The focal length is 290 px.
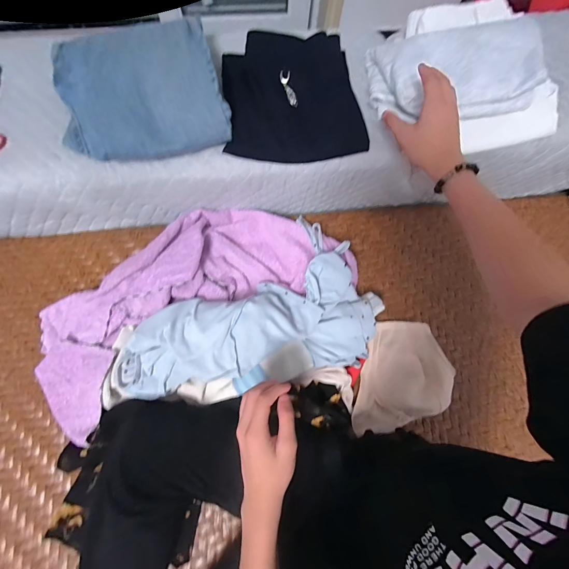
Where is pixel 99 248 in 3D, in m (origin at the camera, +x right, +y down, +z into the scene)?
(-0.384, -0.075, 0.604)

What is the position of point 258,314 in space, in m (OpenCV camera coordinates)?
(-0.043, 0.050, 0.476)

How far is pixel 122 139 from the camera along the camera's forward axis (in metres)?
0.43

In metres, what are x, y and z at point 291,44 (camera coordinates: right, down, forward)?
(0.012, -0.405, 0.491)

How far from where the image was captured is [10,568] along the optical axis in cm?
46.3

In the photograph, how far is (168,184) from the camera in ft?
1.69

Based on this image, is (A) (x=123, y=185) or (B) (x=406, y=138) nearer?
(B) (x=406, y=138)

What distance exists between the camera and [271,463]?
32.5cm

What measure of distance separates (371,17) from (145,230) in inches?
52.60

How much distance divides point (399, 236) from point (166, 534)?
2.285 ft

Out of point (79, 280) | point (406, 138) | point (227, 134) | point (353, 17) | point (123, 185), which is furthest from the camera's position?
point (353, 17)

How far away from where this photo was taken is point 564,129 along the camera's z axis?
1.693 ft

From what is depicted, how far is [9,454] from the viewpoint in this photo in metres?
0.51

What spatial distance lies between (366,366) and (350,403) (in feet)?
0.26

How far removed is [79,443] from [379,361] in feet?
1.77

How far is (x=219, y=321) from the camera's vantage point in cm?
47.8

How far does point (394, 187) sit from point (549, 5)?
0.83 metres

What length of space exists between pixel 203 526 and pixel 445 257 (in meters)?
0.69

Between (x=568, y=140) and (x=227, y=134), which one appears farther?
(x=568, y=140)

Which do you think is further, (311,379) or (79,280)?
(79,280)

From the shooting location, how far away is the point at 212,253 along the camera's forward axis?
58.7cm

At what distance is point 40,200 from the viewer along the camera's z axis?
50.6 centimetres

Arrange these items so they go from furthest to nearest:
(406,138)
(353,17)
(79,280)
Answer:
(353,17) → (79,280) → (406,138)
